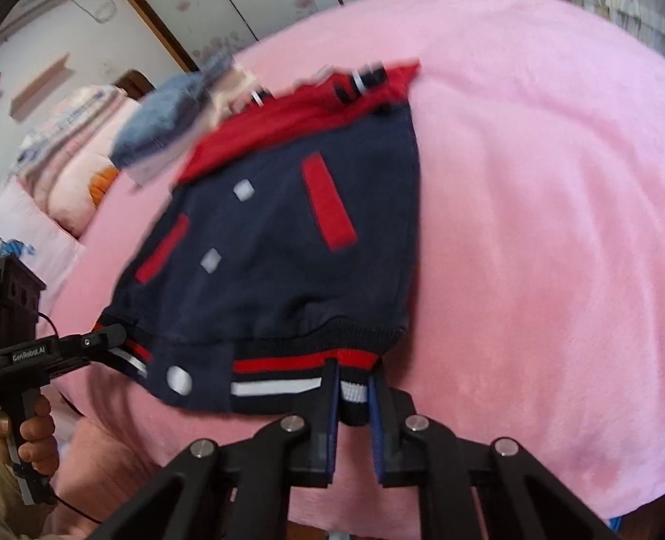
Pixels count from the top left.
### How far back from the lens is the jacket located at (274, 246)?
~0.183 metres

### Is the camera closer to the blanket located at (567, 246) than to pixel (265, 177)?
yep

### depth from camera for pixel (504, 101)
~0.186 metres

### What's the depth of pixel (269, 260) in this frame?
~0.179 metres

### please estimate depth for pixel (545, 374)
~0.094 metres

